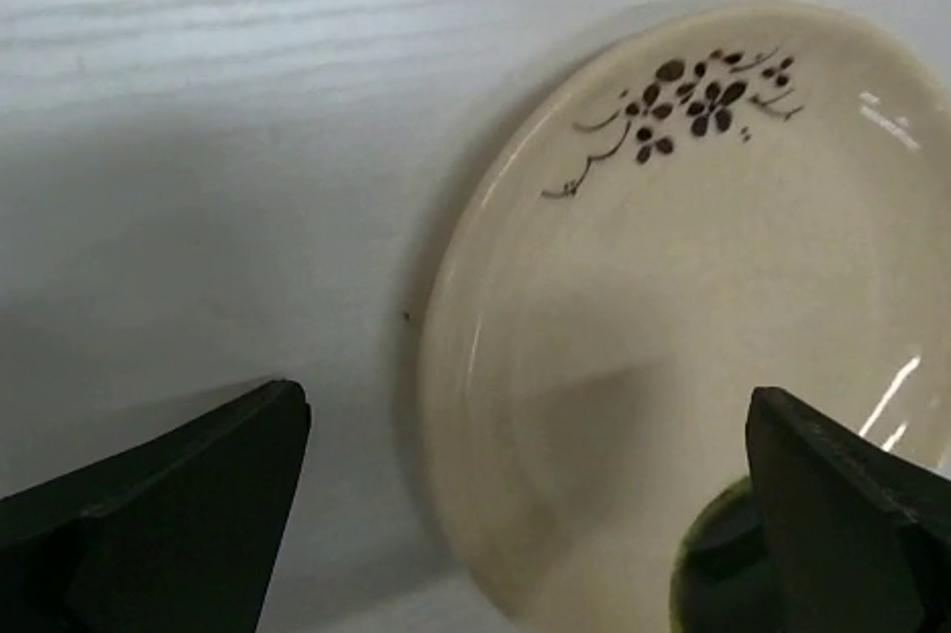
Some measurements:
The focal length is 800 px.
- end effector approach distance the tan plate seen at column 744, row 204: 5.6 cm.
- sideways offset of the tan plate from fingertips: Right: 5.0 cm.
